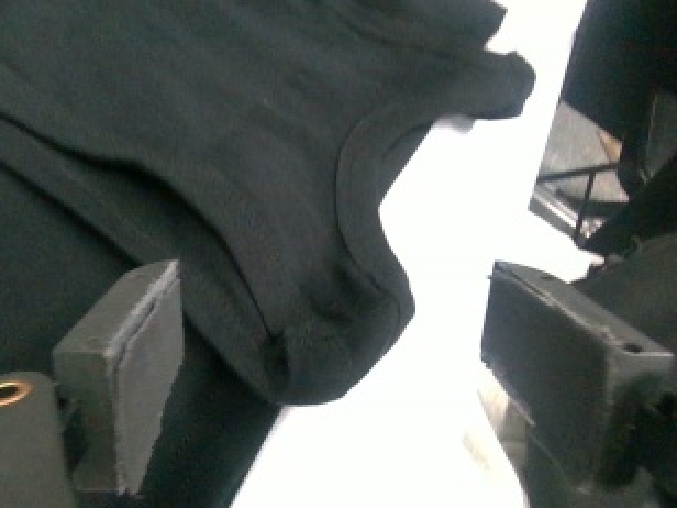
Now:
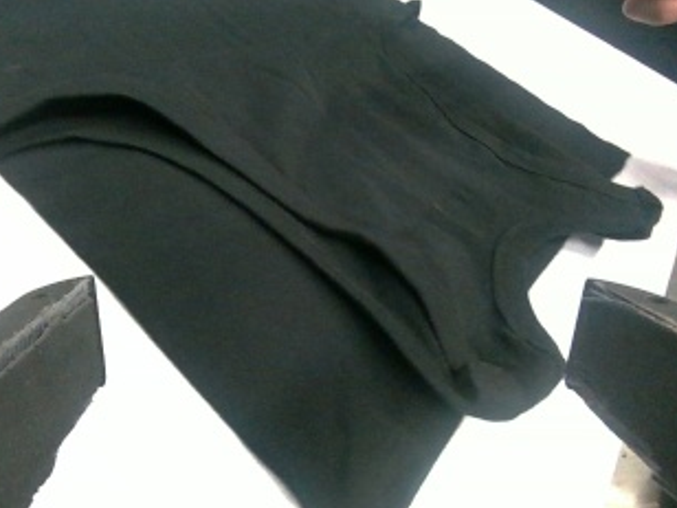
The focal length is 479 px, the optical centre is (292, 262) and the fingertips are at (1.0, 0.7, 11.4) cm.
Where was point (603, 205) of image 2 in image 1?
[472, 80]
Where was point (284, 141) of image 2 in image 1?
[31, 28]
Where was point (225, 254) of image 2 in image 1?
out of view
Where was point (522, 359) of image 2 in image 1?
[359, 307]
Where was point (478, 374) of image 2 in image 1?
[295, 344]
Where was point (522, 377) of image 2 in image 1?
[354, 336]
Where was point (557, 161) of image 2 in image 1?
[422, 25]
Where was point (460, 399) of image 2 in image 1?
[270, 385]
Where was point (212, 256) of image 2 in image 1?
out of view
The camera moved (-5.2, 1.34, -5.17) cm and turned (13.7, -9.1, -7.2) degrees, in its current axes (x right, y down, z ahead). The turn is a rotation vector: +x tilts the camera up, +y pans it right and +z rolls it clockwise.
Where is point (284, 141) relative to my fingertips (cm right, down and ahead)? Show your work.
Same point in image 1: (31, 28)
Lens distortion: small
Without the rotation = (31, 28) rotated by (-13.7, 9.1, 7.2) degrees = (159, 145)
Shift in x = 159 - 284 = -125 px
Pixels from centre = 159 - 292 = -133 px
Depth = (focal length * move right - pixels from centre * move ahead) / shift = (479 * (-5.2) - (-133) * (-5.17)) / (-125) = (-2490.8 - 687.61) / (-125) = -3178.41 / (-125) = 25.4 cm
Right of the camera = (x - centre x) * depth / focal length = (284 - 292) * 25.4 / 479 = -0.4 cm
Down from the camera = (y - centre y) * depth / focal length = (141 - 262) * 25.4 / 479 = -6.4 cm
From the fingertips = (right, down, depth) - fingertips = (-0.4, -6.4, 25.4) - (1.0, 0.7, 11.4) = (-1.4, -7.1, 14.0) cm
Between the fingers? no
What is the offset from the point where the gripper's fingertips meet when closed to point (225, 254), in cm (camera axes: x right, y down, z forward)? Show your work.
Same point in image 1: out of view, so can't triangulate
Depth ≈ 19.8 cm
Right of the camera = (x - centre x) * depth / focal length = (225 - 292) * 19.8 / 479 = -2.8 cm
Down from the camera = (y - centre y) * depth / focal length = (254 - 262) * 19.8 / 479 = -0.3 cm
From the fingertips = (right, down, depth) - fingertips = (-2.8, -0.3, 19.8) - (1.0, 0.7, 11.4) = (-3.8, -1.0, 8.4) cm
Between the fingers? no
